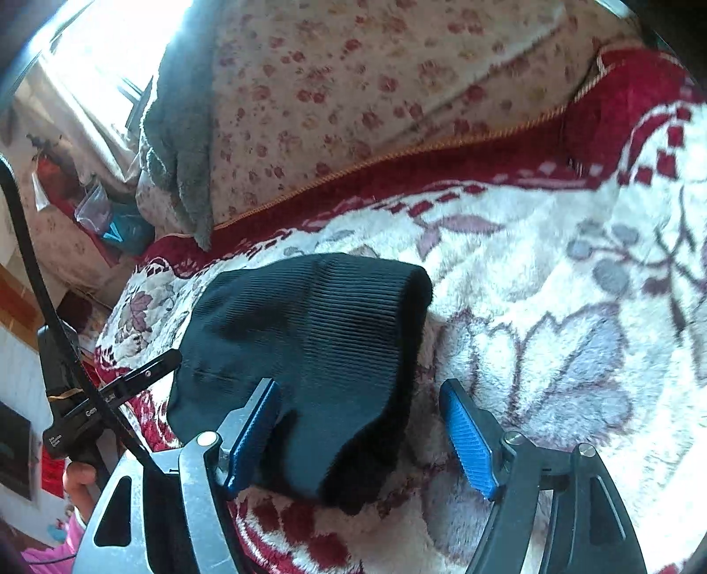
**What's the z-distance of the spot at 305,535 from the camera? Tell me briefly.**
Depth: 125 mm.

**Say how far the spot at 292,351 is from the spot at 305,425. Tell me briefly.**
Roughly 43 mm in a straight line.

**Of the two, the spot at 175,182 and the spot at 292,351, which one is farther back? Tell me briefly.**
The spot at 175,182 is farther.

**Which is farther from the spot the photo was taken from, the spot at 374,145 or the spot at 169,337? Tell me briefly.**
It's the spot at 169,337.

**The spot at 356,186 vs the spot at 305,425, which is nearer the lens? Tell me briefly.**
The spot at 305,425.

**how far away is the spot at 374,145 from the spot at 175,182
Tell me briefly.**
About 565 mm, straight-line.

